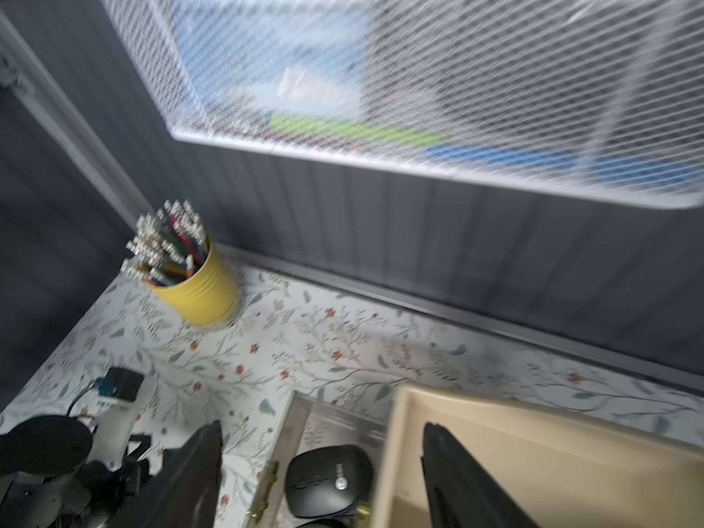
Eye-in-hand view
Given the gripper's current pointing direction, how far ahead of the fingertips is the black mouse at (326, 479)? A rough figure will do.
0.13 metres.
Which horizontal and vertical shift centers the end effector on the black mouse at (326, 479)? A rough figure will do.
0.00 metres left, then 0.23 metres down.
